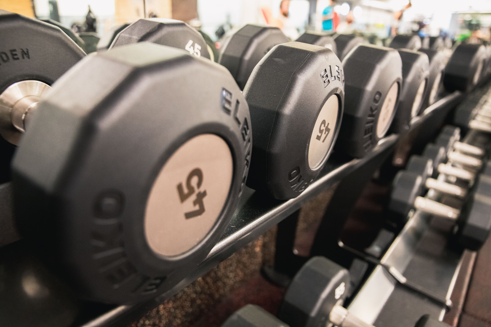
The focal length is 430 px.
Check whether the black dumbbell at <132, 170> lies at a greater depth than the dumbbell shaft at <436, 208>. True or false? false
The black dumbbell at <132, 170> and the hexagonal dumbbell end at <404, 194>: distance? 812 millimetres
Find the distance between the beige circular label on dumbbell at <188, 194> and the camera. 388 millimetres
please estimate depth for the surface at <187, 123> 352 millimetres
Given the hexagonal dumbbell end at <404, 194> and the surface at <250, 50>, return the one closer to the camera. the surface at <250, 50>
Hey, which is nearer the camera, the surface at <186, 43> or the surface at <20, 277>? the surface at <20, 277>
